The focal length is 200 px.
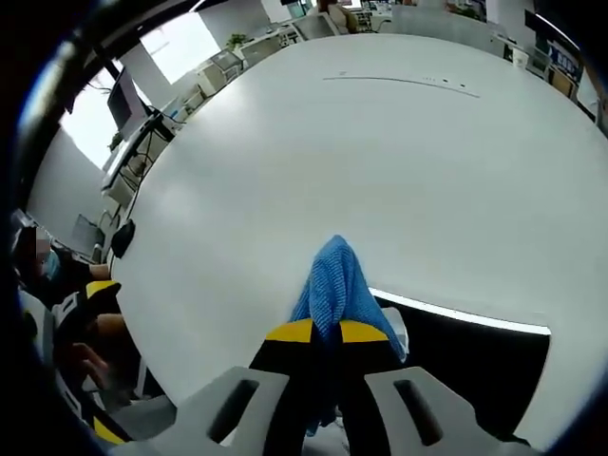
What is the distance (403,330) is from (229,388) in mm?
106

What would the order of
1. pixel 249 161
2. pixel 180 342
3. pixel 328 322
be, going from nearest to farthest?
pixel 328 322 → pixel 180 342 → pixel 249 161

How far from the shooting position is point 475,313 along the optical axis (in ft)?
0.33

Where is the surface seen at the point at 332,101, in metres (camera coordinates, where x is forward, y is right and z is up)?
(0.263, 0.027, 0.203)

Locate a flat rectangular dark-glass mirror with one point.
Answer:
[475,366]

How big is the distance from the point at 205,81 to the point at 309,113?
4.31 metres

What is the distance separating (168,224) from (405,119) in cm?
36.3

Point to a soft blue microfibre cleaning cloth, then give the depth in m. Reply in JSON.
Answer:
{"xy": [337, 285], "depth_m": 0.104}

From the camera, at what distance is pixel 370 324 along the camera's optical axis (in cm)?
10.0

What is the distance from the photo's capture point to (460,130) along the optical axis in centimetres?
17.3

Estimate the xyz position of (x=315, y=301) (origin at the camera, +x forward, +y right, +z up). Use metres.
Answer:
(0.100, 0.001, -0.037)

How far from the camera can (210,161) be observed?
0.28 m

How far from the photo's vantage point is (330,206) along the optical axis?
17.5cm

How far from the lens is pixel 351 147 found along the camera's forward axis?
0.662 ft

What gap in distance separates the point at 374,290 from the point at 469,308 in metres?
0.08

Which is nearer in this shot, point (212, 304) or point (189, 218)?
point (212, 304)

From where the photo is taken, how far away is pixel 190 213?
23.7 cm

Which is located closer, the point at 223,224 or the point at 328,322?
the point at 328,322

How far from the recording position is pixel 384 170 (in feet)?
0.58
